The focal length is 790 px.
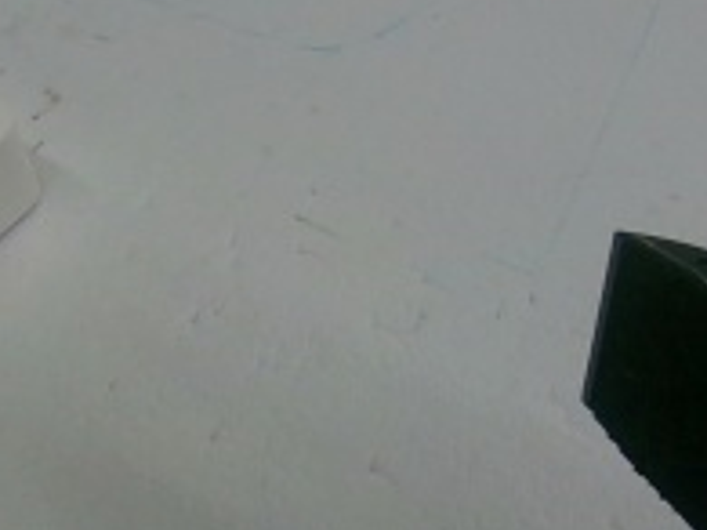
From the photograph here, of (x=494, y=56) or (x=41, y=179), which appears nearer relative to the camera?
(x=41, y=179)

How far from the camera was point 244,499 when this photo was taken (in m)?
0.176

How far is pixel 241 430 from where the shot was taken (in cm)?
18.6

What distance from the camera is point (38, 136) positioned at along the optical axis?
235mm

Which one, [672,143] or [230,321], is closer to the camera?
[230,321]

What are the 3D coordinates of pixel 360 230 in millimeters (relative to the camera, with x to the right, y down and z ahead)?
(1, -9, 224)

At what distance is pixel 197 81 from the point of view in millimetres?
254

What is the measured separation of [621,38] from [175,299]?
0.566 feet

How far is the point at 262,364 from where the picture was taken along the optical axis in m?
0.197

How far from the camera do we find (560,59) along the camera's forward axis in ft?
0.892

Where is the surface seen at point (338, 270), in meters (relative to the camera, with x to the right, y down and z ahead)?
(-0.005, 0.002, 0.216)

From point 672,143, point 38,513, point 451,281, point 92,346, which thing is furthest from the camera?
point 672,143

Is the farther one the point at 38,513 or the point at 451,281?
the point at 451,281

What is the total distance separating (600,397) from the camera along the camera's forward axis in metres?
0.108

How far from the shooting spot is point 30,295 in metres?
0.202

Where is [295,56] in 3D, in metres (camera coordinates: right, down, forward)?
(-0.020, -0.068, 0.264)

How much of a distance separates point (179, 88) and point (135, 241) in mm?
62

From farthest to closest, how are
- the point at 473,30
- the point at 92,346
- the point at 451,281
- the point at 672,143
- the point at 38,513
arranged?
1. the point at 473,30
2. the point at 672,143
3. the point at 451,281
4. the point at 92,346
5. the point at 38,513

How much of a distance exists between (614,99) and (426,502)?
0.146 meters

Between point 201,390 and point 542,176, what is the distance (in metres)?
0.117

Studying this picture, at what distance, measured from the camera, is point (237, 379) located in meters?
0.193

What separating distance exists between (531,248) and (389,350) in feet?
0.169

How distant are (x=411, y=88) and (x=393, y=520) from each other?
13.9cm
